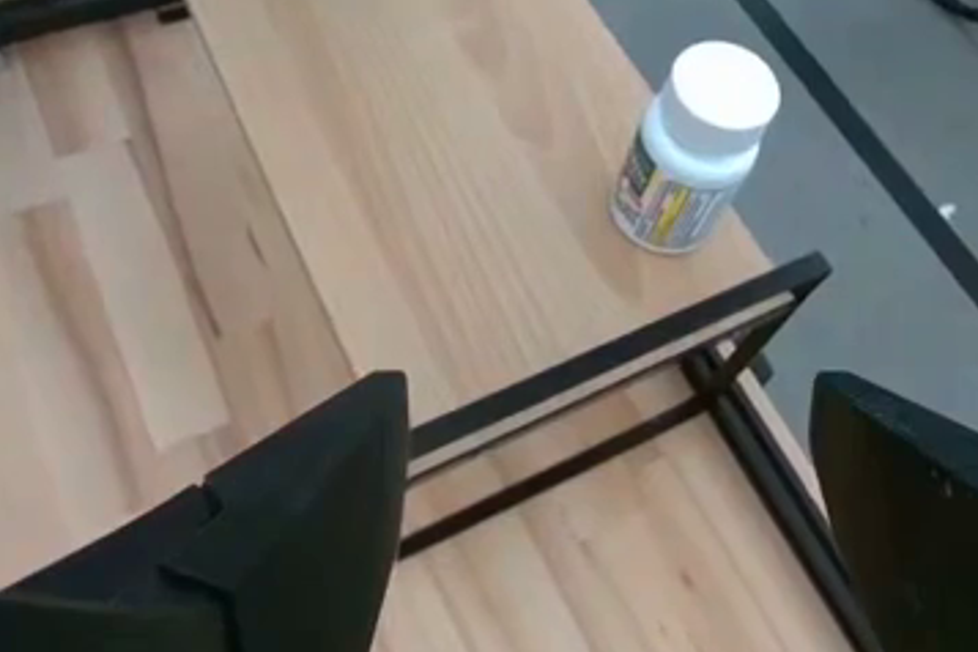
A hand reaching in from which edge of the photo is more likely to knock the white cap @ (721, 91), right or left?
right
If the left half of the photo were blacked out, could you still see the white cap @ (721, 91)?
yes
